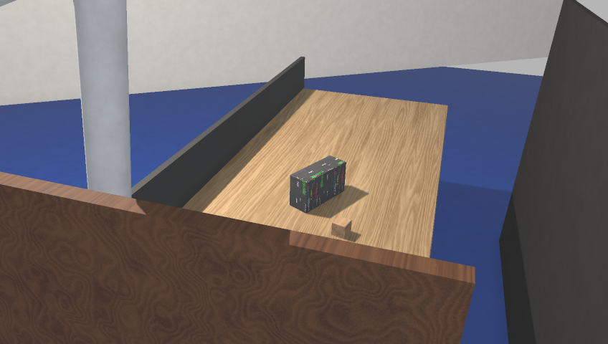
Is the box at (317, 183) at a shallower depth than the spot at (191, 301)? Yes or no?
no

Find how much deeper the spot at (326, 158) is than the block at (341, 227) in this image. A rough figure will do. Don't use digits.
one hundred ninety-seven millimetres

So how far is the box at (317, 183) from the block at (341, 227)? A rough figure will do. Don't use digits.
one hundred sixty-one millimetres

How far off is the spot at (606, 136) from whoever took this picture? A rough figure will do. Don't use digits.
one thousand ninety-seven millimetres

